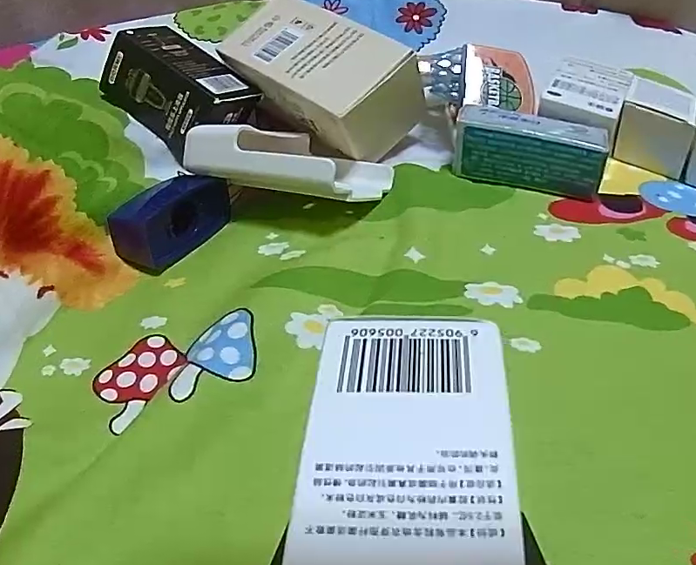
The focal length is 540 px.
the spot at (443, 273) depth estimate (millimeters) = 195
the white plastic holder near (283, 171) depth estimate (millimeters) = 207
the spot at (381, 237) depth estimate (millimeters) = 216
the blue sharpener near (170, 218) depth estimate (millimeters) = 215
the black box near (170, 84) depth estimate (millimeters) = 246
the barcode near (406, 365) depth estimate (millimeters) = 107
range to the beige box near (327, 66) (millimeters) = 237
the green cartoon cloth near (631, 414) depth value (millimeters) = 138
